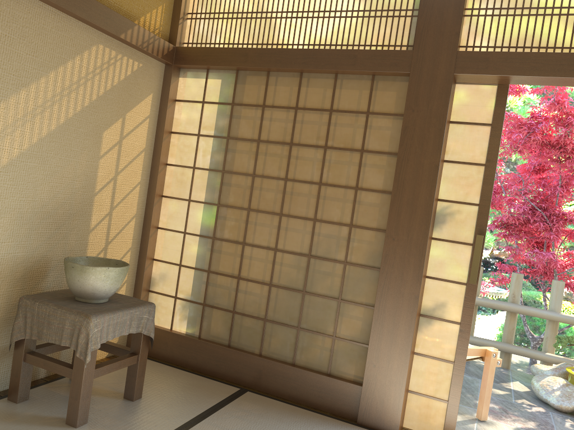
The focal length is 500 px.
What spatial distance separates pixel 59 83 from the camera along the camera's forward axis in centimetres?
294

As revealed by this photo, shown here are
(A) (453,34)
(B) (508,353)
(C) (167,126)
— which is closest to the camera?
(A) (453,34)

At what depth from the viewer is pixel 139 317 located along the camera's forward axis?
114 inches

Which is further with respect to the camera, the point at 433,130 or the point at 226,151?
the point at 226,151

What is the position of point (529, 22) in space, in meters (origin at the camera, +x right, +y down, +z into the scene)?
(1.42, -1.13, 2.91)

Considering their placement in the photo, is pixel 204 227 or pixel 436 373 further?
pixel 204 227

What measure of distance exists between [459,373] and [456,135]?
1.49m

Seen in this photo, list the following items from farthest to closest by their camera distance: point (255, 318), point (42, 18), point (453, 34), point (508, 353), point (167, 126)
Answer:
point (508, 353) > point (167, 126) > point (255, 318) > point (453, 34) > point (42, 18)

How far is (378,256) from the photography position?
10.5 ft

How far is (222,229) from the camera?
3.66m

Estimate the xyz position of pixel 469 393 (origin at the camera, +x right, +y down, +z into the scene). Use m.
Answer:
(1.60, 1.56, 4.35)

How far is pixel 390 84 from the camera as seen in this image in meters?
3.21

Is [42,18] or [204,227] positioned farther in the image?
[204,227]

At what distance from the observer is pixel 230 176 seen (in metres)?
3.65

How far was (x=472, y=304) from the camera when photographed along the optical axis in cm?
307

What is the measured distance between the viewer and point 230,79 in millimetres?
3673

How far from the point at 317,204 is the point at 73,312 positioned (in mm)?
1640

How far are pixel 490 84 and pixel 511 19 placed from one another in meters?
0.38

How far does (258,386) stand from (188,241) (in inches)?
46.5

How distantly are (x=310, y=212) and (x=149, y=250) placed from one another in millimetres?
1325

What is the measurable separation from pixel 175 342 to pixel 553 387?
3.31m

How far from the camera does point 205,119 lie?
3.74 m

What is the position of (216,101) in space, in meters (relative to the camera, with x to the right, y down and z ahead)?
(-0.53, -0.85, 3.71)
